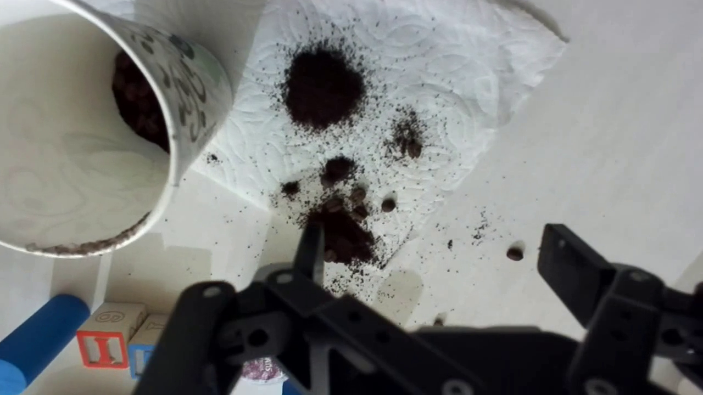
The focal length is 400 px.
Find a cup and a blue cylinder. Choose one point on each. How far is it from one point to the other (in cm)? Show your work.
Cup: at (190, 92), depth ≈ 14.1 cm
Blue cylinder: at (40, 340), depth ≈ 24.5 cm
Difference across the image ≈ 18.1 cm
Depth difference = 24.5 − 14.1 = 10.4 cm
Distance = √(difference across the image² + depth difference²) = √(18.1² + 10.4²) = 20.9 cm
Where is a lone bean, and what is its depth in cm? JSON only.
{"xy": [514, 252], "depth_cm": 26.7}
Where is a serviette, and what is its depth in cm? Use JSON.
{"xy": [456, 66], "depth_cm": 22.6}
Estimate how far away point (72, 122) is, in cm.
18.3
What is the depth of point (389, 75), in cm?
22.7
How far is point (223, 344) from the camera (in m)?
0.10
